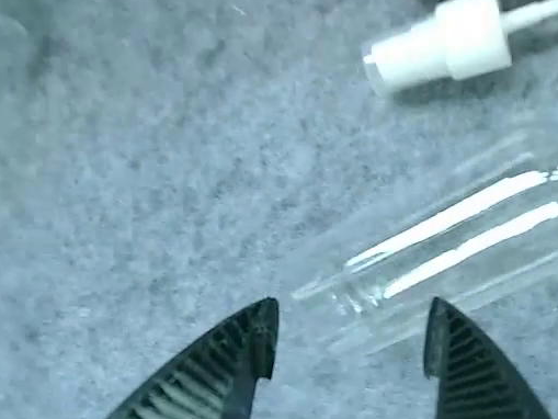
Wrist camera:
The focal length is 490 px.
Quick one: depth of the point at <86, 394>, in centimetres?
26.3 centimetres
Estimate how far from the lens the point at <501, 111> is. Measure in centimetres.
15.2 centimetres
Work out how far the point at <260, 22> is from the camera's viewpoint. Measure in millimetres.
184 millimetres
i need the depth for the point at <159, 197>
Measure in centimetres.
21.9 centimetres
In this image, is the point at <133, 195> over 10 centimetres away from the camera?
yep
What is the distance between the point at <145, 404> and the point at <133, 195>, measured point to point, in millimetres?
146 millimetres
